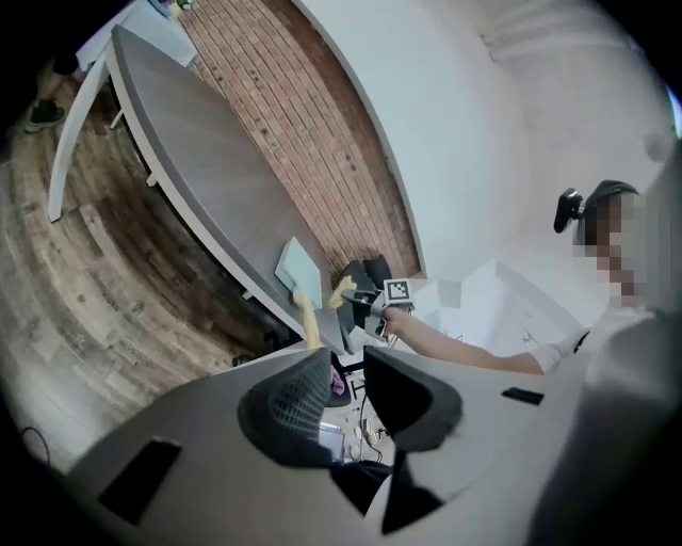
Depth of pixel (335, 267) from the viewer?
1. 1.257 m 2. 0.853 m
1
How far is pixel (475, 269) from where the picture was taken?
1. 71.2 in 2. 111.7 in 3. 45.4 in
3
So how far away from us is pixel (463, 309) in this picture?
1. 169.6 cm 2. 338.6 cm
1
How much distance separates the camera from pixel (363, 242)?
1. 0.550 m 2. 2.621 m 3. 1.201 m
3
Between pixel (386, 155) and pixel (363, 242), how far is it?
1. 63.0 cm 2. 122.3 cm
1
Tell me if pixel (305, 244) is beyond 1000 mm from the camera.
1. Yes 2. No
2
